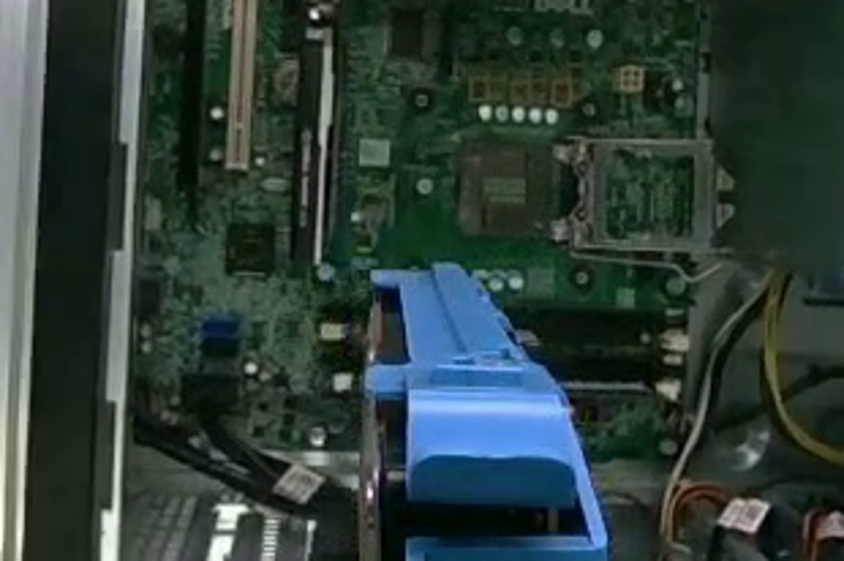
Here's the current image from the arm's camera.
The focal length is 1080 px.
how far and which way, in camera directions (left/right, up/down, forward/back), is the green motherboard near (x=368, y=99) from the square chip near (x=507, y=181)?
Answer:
6.1 cm to the left, 3.6 cm up, 0.2 cm back
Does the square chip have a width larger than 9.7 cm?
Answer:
nope
